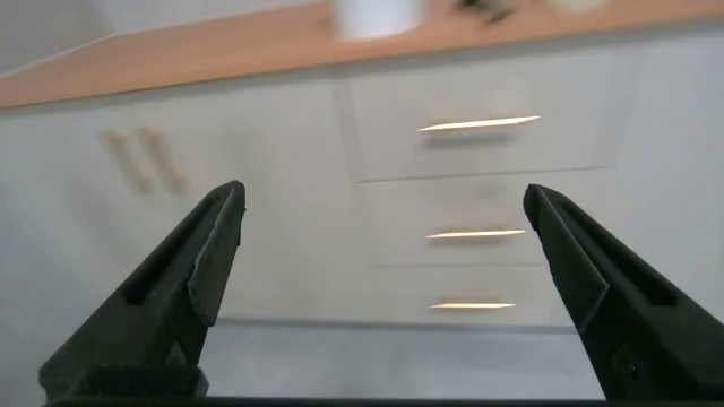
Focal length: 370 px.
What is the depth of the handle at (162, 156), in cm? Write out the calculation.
Physical size ≈ 13.5 cm
Opposite edges: (147, 127), (181, 190)
Size in pixels = sqrt((181 - 147)^2 + (190 - 127)^2) = 72 px
Distance = focal length * physical size / size in pixels = 370 * 13.5 / 72 = 69.4 cm
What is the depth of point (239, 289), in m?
0.923
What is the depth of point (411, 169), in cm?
63.2
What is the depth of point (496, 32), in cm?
48.1
